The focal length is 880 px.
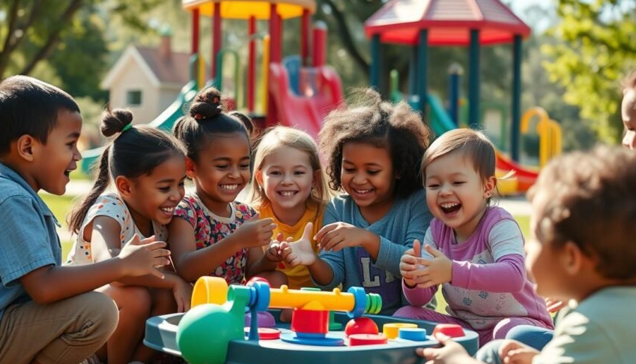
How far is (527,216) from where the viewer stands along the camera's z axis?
1307cm

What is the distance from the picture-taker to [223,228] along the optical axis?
4.11 m

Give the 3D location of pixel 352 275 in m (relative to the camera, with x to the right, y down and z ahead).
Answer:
(0.16, 0.44, 4.09)

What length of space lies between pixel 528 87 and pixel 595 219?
73904 millimetres

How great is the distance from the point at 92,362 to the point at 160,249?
0.88 meters

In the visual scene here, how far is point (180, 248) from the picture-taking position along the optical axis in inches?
153

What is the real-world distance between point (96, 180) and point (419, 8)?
12301 millimetres

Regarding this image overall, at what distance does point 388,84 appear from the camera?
29780mm

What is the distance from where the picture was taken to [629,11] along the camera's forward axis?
17812 millimetres

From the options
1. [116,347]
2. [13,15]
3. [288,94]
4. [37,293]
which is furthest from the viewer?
[13,15]

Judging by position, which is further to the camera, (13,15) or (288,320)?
(13,15)

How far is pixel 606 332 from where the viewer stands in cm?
208

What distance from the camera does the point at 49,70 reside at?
41.5m

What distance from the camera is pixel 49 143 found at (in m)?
3.27

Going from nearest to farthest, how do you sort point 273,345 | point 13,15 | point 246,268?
point 273,345 → point 246,268 → point 13,15

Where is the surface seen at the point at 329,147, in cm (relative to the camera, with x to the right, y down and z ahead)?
(5, -17, 421)

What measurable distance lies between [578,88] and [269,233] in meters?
16.4

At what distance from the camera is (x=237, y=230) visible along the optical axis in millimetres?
3568

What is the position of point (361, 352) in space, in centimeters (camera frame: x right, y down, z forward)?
(12, 48, 246)

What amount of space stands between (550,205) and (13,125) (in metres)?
2.00

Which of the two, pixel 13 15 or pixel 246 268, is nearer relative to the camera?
pixel 246 268

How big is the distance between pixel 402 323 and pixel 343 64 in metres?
30.2
